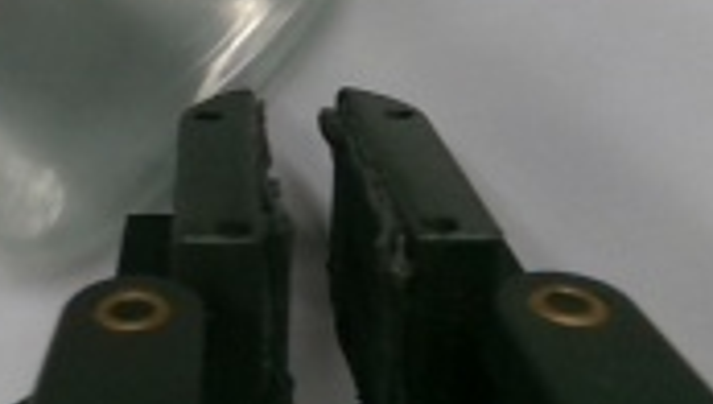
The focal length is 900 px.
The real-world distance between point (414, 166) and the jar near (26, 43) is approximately 6.9 centimeters.
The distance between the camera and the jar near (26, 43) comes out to 12.3 centimeters.
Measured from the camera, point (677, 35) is 13.3 centimeters away.
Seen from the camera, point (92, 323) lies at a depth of 6.3 centimeters.
